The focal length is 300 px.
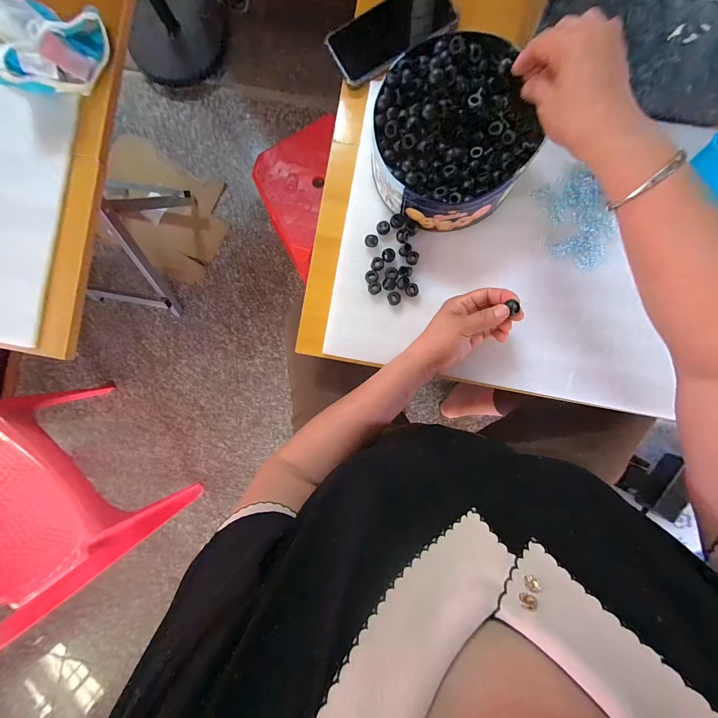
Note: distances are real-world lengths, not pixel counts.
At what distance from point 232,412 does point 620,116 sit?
3.295 feet

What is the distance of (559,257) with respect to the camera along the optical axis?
1.296 feet

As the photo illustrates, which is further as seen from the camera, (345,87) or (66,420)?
(66,420)

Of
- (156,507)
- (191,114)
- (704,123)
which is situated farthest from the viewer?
(191,114)

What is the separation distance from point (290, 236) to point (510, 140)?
1.533ft

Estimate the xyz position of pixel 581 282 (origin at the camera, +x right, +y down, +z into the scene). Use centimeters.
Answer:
(29.3, -10.1, 39.7)

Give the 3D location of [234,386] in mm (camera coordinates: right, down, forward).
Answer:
(-392, 86, 951)

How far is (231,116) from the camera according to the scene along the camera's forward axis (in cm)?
95.0

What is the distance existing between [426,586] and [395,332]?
0.959 ft

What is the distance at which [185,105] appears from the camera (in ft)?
3.11

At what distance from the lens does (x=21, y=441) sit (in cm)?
67.1

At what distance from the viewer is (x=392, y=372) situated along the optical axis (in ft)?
1.22

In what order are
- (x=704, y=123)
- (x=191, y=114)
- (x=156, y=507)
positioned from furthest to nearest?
(x=191, y=114)
(x=156, y=507)
(x=704, y=123)

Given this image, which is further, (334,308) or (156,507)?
(156,507)

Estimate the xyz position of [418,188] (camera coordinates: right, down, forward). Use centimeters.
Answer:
(6.7, -19.4, 34.3)

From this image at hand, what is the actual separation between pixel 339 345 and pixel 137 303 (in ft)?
2.97

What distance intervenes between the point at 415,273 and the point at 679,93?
371 millimetres

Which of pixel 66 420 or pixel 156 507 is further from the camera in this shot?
pixel 66 420

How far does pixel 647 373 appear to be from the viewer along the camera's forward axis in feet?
1.26

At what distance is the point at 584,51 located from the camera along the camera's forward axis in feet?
0.78

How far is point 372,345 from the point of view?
1.374 ft

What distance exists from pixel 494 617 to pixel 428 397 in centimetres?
76.2

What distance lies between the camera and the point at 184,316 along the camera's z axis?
3.197 feet
